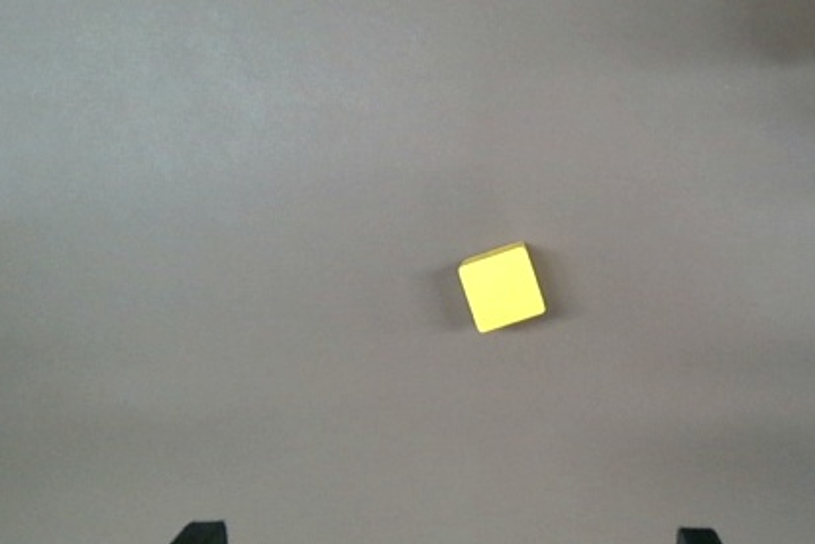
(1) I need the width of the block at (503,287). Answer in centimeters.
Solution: 5.2 cm
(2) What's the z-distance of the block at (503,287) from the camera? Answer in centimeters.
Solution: 52.8 cm
